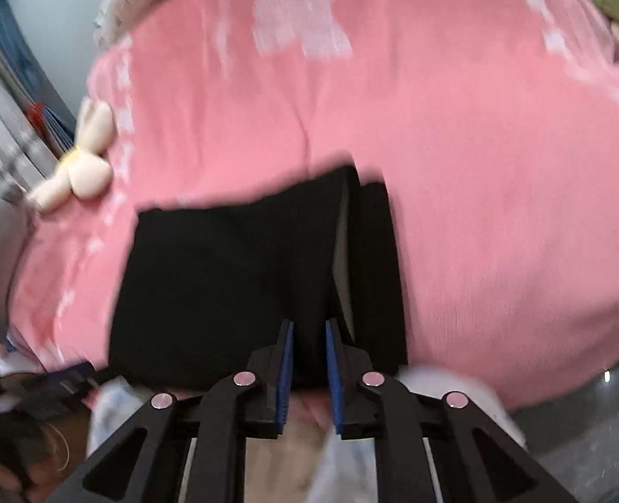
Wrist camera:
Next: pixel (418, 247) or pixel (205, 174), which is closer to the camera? pixel (418, 247)
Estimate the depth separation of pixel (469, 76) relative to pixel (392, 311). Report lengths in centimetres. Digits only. 14.7
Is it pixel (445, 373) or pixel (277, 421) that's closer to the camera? pixel (277, 421)
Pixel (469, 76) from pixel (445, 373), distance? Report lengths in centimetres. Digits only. 43.3
